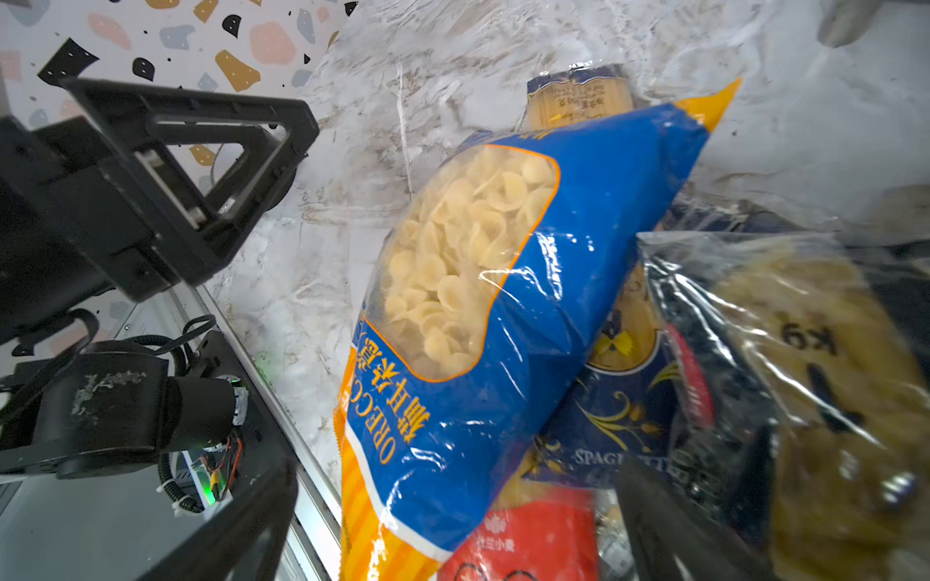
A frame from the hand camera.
Considering only the image's vertical axis, the way the navy pack located at (618,417) lies from the red pack located at (529,543) is up.
Best lateral move for the gripper to line up with the red pack located at (529,543): right.
To line up with the navy pack located at (618,417), the gripper should sidestep right.
